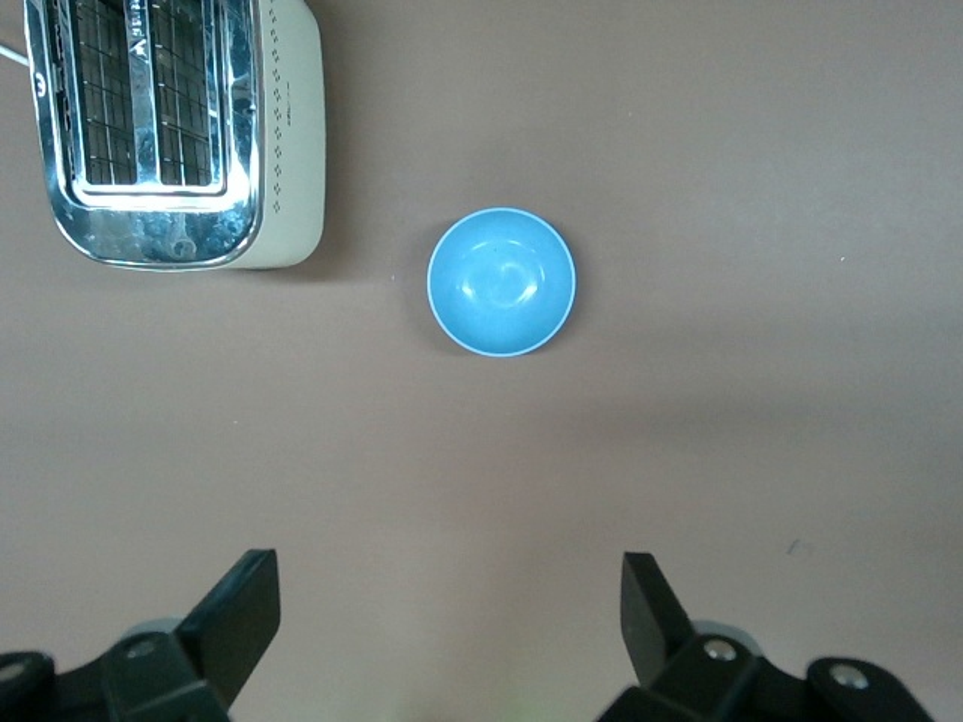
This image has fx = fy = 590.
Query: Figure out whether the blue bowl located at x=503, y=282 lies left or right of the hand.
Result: My answer: right.
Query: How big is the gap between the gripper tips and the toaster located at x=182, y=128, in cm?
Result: Distance is 40.8 centimeters.
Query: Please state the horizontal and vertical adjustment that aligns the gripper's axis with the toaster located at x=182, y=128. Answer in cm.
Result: Shift 21.1 centimeters left and 21.3 centimeters up.
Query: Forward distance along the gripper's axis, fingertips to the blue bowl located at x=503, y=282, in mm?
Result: Approx. 416 millimeters.
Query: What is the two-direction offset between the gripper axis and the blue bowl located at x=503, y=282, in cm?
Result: Shift 2.6 centimeters right and 10.9 centimeters up.
